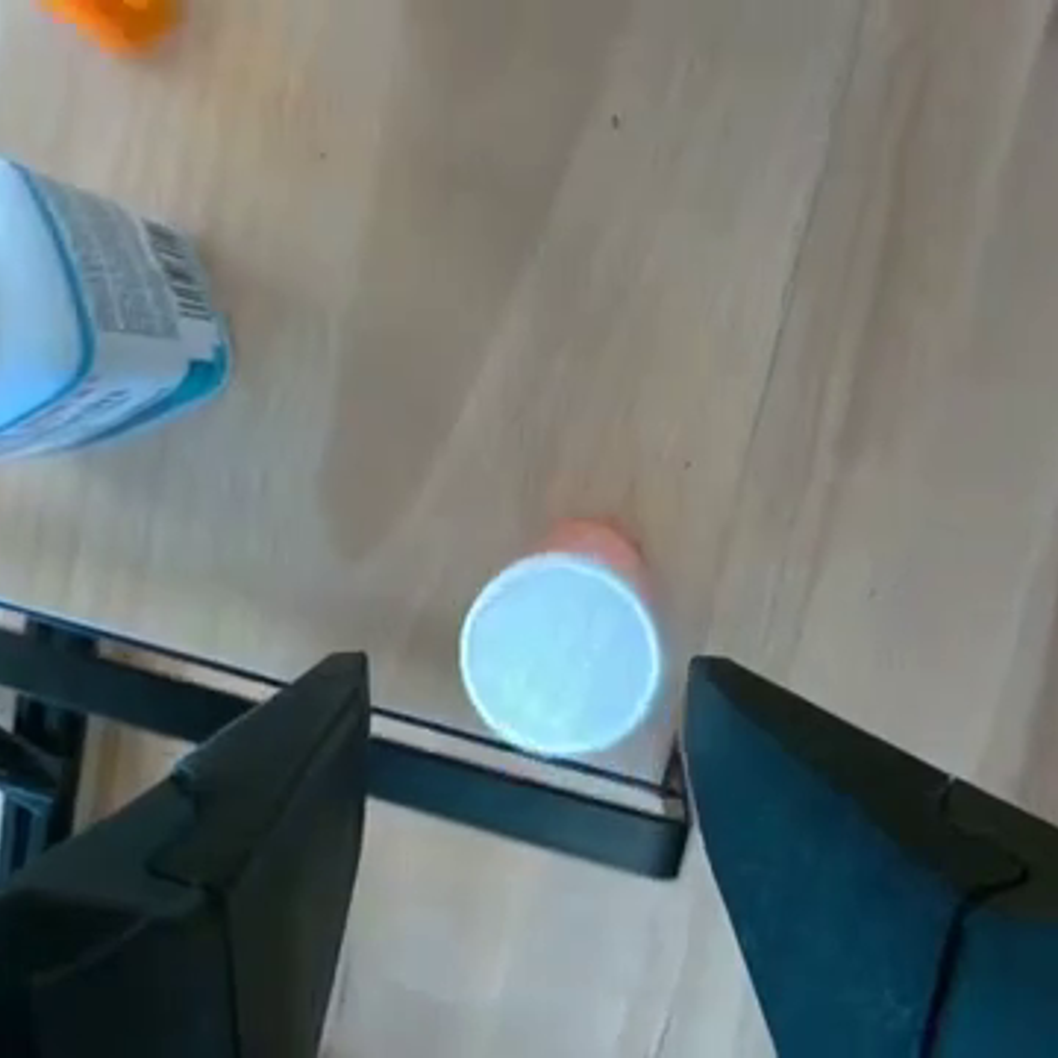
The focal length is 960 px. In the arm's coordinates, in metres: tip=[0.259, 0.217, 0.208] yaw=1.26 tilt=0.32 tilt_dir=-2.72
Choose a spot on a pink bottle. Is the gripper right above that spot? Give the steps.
Pink bottle: at (562, 648)
Spot straight below the gripper: (574, 643)
Offset right in the image: about -0.002 m
Offset up in the image: about -0.001 m
Image right, in the arm's axes = (cos(yaw), sin(yaw)) = (cos(1.26), sin(1.26)) = (0.306, 0.952)
Image up, in the arm's axes = (-sin(yaw), cos(yaw)) = (-0.952, 0.306)
Move = offset right * image right + offset up * image up = -0.002 * (0.306, 0.952) + (-0.001) * (-0.952, 0.306) = (0.000, -0.002) m
Target = tip + move = (0.259, 0.217) + (0.000, -0.002) = (0.259, 0.215) m
Length of the move = sqrt(0.000^2 + (-0.002)^2) = 0.002 m
Lined up (within 0.02 m)? 0.002 < 0.02, so yes
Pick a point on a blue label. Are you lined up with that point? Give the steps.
Blue label: at (124, 386)
Spot straight below the gripper: (574, 643)
Offset right in the image: about -0.072 m
Offset up in the image: about 0.038 m
Image right, in the arm's axes = (cos(yaw), sin(yaw)) = (cos(1.26), sin(1.26)) = (0.306, 0.952)
Image up, in the arm's axes = (-sin(yaw), cos(yaw)) = (-0.952, 0.306)
Move = offset right * image right + offset up * image up = -0.072 * (0.306, 0.952) + 0.038 * (-0.952, 0.306) = (-0.058, -0.057) m
Target = tip + move = (0.259, 0.217) + (-0.058, -0.057) = (0.201, 0.160) m
Length of the move = sqrt((-0.058)^2 + (-0.057)^2) = 0.081 m
Lined up (within 0.02 m)? 0.081 >= 0.02, so no
